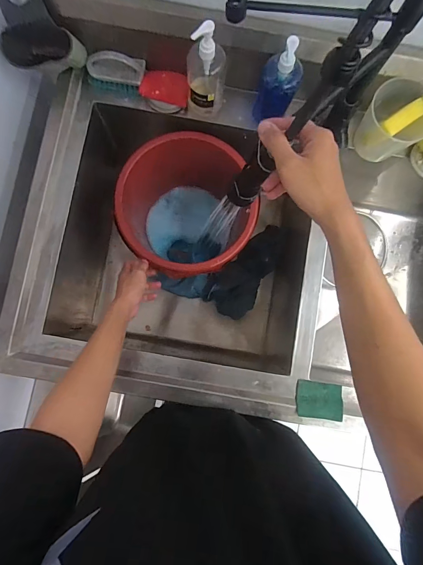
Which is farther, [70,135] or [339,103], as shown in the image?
[70,135]

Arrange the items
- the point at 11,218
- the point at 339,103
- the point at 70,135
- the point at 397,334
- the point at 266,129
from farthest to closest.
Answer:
the point at 11,218 → the point at 70,135 → the point at 339,103 → the point at 266,129 → the point at 397,334

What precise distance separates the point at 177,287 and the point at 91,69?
1.707ft

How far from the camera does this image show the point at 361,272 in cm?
34.8

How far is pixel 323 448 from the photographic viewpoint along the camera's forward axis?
87.1 centimetres

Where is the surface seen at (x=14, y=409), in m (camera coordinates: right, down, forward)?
(-0.434, 0.279, 0.745)

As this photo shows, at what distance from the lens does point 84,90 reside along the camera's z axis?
70.9 cm

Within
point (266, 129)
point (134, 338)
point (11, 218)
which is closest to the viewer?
point (266, 129)

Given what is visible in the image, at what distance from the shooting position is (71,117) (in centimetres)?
70.6

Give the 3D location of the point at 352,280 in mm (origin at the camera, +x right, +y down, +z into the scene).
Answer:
(147, -2, 355)

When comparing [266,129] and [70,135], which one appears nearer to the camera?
[266,129]

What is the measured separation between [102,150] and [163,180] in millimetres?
199

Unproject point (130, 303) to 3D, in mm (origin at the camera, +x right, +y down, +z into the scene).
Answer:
(-145, 38, 606)

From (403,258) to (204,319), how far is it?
0.630 meters

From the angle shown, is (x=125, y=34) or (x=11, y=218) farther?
(x=11, y=218)

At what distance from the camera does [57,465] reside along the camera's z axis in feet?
1.250

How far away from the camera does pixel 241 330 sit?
0.967 m

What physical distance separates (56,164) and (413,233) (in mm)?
988

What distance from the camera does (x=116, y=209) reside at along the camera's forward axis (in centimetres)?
71.9

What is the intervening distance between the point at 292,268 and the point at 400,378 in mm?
566

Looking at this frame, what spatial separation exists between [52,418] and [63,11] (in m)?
0.694

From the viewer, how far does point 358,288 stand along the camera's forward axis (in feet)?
1.147

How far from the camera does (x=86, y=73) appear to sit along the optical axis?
2.295ft
